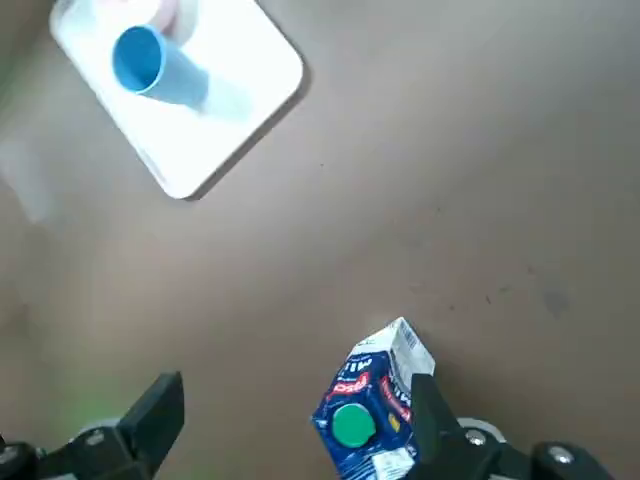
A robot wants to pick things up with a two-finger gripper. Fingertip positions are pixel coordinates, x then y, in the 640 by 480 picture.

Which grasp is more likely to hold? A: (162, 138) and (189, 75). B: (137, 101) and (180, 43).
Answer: B

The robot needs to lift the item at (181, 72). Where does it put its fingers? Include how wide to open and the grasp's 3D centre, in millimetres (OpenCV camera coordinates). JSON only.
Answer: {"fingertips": [[143, 102], [168, 30]], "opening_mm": 90, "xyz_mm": [-202, -212, 468]}

